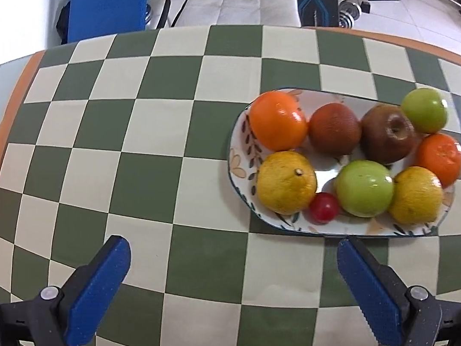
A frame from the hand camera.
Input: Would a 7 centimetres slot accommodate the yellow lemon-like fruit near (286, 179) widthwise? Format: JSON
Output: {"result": true}
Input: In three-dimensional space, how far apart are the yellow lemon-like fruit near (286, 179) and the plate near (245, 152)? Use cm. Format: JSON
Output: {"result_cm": 6.9}
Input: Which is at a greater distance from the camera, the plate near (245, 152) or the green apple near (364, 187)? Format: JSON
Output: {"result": "plate"}
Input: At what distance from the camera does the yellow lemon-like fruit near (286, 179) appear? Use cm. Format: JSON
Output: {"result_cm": 21.3}
